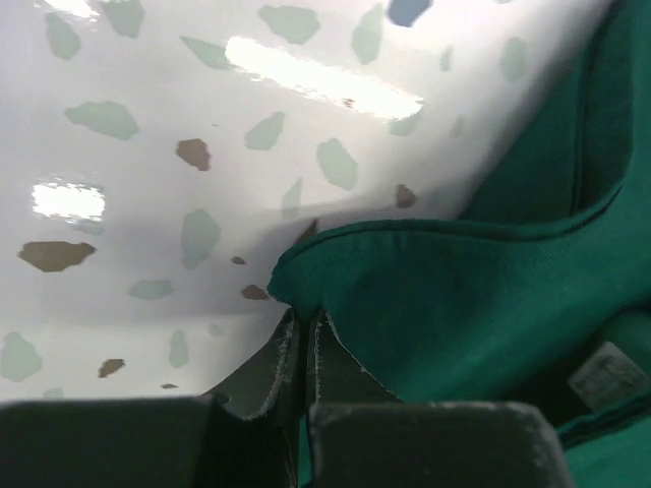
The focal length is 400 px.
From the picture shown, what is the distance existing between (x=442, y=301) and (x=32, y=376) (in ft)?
0.527

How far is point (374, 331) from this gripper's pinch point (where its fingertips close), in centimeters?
4.2

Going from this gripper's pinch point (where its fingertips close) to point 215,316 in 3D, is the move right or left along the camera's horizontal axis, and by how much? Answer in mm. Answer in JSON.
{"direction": "left", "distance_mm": 35}

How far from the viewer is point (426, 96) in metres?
0.138

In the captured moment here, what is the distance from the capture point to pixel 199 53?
0.109 meters

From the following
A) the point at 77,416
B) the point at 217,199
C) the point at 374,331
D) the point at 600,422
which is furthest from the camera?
the point at 600,422

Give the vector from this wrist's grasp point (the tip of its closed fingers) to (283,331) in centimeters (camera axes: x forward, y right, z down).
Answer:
(-3.3, -0.6, 0.0)

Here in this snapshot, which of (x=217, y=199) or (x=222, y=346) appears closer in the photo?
(x=217, y=199)

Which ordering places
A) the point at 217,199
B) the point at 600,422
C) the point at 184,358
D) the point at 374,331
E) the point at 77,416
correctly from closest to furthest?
the point at 77,416, the point at 217,199, the point at 184,358, the point at 374,331, the point at 600,422

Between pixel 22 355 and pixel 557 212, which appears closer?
pixel 22 355

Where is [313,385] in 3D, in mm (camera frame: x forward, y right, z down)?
(80, -4, 28)

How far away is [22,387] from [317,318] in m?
0.104

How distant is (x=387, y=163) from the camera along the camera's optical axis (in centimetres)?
14.4

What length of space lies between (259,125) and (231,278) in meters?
0.055

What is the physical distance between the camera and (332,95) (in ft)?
0.414

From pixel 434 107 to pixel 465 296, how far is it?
0.281ft

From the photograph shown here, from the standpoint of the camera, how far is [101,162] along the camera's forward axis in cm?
11.2

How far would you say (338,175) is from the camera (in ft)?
0.459

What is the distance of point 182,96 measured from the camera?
112mm

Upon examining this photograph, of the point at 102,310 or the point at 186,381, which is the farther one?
the point at 186,381

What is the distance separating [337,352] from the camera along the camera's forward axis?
99 millimetres

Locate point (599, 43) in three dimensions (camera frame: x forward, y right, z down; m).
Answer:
(0.150, 0.103, -0.078)

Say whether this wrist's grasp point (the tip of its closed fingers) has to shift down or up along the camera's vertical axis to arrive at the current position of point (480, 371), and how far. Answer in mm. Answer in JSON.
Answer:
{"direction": "down", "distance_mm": 44}

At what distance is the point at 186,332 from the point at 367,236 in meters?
0.077

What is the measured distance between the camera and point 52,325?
12.8cm

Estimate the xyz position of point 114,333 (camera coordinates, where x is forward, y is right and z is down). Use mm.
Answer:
(137, -76, 30)

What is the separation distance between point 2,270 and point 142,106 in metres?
0.065
